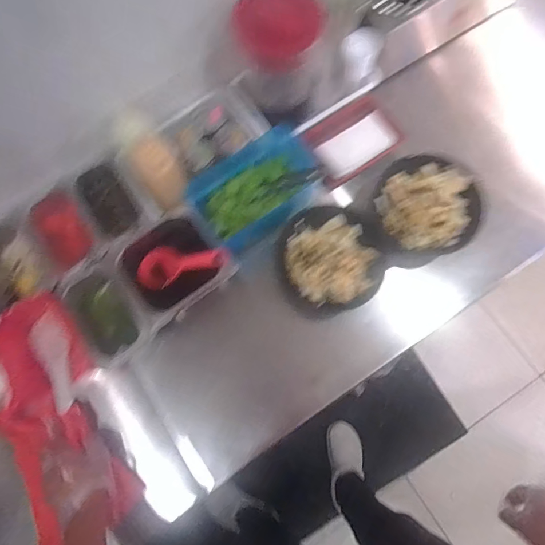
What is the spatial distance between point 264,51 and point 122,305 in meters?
0.490

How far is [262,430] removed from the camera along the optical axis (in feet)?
2.144

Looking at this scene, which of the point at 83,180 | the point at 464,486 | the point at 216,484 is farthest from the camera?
the point at 464,486

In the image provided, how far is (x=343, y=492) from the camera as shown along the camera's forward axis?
4.100 ft

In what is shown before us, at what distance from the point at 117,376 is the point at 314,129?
56.9cm

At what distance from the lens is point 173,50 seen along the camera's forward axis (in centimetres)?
65.0

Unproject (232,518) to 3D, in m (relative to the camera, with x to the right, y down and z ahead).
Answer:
(-0.127, 0.776, 1.215)

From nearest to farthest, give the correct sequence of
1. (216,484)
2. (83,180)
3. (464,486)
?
(216,484)
(83,180)
(464,486)

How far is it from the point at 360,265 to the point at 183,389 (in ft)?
1.234

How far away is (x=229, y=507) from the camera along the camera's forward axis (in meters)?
1.204

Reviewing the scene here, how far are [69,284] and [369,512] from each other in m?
1.134

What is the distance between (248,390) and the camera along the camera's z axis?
0.679 m

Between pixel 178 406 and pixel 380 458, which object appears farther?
pixel 380 458

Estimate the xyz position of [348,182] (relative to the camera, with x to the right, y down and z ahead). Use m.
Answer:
(0.149, -0.174, 0.748)

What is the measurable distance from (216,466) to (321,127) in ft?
2.067

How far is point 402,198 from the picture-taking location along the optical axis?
2.159ft

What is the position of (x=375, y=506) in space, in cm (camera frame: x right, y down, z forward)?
(32.6, 74.3, 122.0)

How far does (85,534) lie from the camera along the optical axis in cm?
57.3

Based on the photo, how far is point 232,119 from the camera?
0.703 m

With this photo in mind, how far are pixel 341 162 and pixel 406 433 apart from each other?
3.381 feet

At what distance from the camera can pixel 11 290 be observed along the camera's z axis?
66.6 centimetres

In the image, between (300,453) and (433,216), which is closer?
(433,216)

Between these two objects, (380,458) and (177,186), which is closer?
(177,186)
